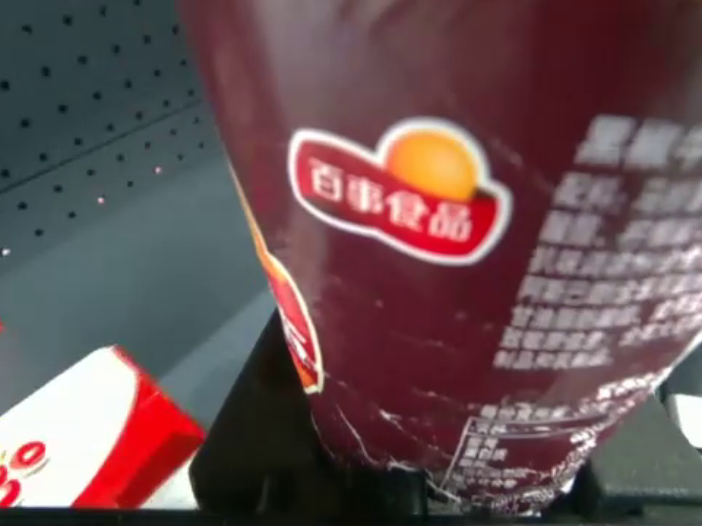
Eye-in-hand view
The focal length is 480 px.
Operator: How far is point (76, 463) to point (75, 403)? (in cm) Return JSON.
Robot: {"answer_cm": 3.2}
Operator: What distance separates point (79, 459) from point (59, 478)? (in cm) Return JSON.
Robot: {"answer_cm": 1.0}
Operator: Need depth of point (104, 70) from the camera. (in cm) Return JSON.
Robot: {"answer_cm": 33.7}
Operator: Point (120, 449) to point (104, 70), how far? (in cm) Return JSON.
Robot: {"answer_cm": 25.2}
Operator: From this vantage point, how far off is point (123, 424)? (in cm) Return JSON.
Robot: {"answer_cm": 23.7}
